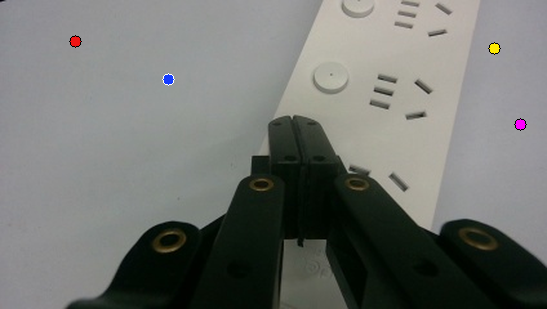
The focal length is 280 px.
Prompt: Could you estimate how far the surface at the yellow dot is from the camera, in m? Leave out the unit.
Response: 0.150

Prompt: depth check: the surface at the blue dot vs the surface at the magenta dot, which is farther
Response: surface at the blue dot

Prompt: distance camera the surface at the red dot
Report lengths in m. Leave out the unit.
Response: 0.186

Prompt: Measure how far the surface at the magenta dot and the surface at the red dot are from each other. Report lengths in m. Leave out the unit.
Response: 0.265

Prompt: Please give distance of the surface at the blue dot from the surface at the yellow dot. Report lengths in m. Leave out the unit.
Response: 0.184

